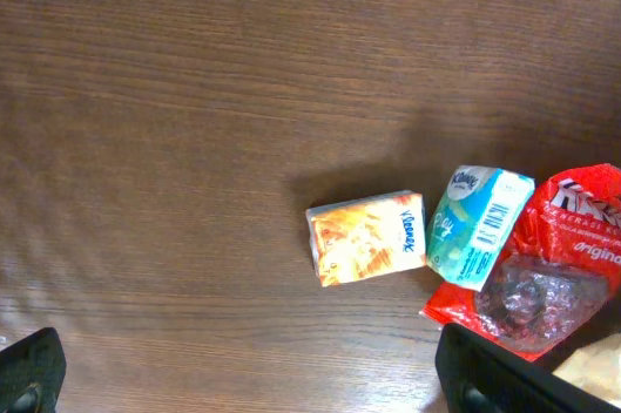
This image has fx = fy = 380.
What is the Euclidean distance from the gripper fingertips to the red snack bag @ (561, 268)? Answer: 10.3 inches.
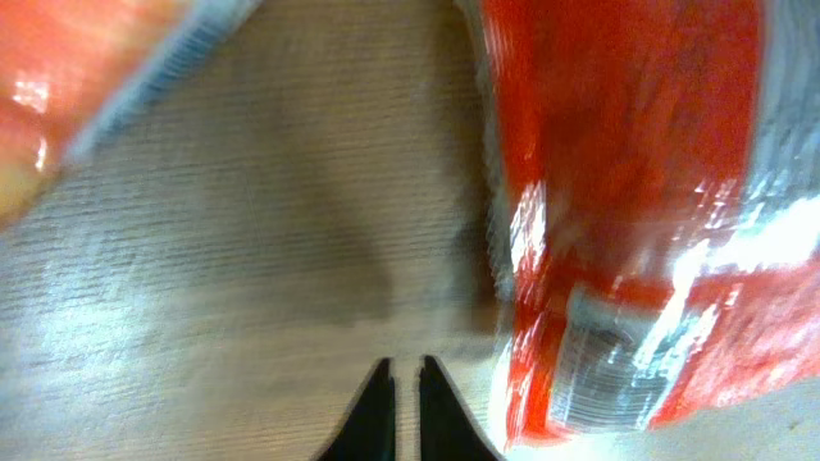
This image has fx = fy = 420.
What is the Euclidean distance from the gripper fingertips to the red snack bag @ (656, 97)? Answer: 3.1 inches.
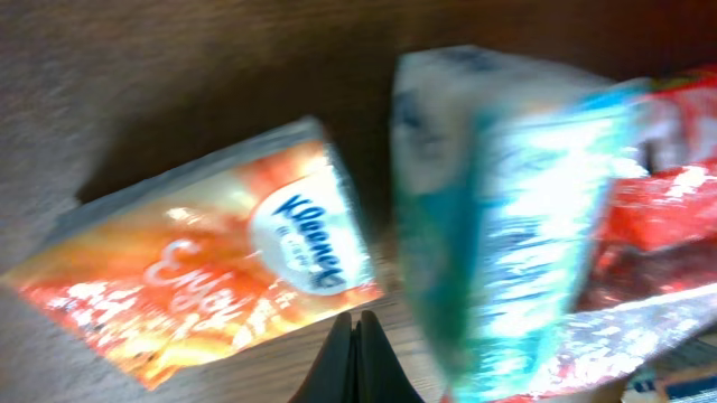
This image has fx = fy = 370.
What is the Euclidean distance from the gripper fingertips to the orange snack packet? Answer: 1.5 inches.
